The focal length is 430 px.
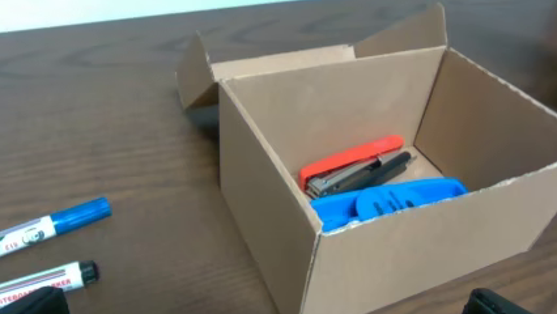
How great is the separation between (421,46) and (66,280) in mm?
321

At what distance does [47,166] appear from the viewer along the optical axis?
33.7 cm

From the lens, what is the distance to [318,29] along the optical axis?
0.592 metres

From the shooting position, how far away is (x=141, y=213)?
1.011 ft

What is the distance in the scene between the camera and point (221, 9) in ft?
2.038

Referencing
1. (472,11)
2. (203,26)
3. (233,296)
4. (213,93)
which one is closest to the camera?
(233,296)

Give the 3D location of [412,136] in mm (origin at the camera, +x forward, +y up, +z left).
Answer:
(391, 18, -121)

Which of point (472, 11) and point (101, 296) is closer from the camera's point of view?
point (101, 296)

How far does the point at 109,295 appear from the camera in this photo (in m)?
0.255

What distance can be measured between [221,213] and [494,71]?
0.411 metres

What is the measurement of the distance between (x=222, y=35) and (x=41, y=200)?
327 mm

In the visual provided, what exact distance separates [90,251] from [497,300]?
259mm

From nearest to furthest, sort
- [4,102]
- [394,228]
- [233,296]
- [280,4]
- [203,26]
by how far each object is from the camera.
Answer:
[394,228]
[233,296]
[4,102]
[203,26]
[280,4]

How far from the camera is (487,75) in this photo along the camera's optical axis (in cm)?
31.0

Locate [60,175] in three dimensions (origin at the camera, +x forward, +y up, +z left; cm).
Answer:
(33.1, -1.5, 17.4)

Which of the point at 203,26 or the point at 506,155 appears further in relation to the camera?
the point at 203,26

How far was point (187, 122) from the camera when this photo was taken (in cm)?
40.1

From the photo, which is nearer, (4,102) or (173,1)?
(4,102)

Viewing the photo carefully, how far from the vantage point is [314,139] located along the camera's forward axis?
1.117 ft

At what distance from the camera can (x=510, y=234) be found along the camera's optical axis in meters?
0.275

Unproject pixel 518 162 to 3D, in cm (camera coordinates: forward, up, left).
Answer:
(29.8, -0.4, -16.5)

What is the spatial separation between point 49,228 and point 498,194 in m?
0.273

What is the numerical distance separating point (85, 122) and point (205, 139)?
0.115m
